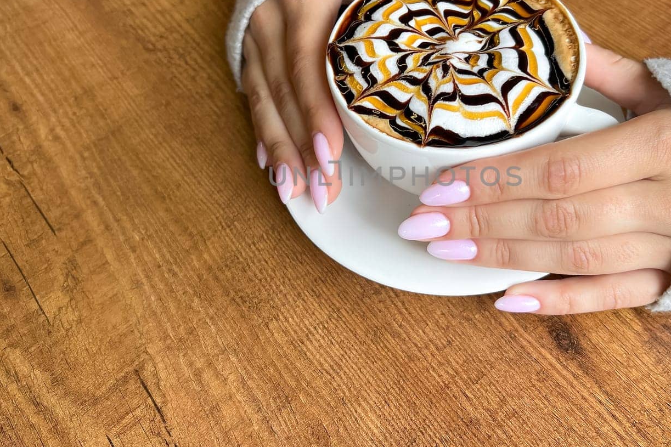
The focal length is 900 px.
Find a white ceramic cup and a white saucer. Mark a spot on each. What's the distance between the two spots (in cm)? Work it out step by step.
White ceramic cup: at (439, 158), depth ≈ 36.9 cm
White saucer: at (379, 238), depth ≈ 40.8 cm
Gap across the image ≈ 4.4 cm
Depth gap = 40.8 - 36.9 = 3.9 cm
Total distance = √(gap across the image² + depth gap²) = √(4.4² + 3.9²) = 5.9 cm
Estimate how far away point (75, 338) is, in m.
0.400
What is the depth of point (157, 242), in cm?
42.9
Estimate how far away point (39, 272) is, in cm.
42.2
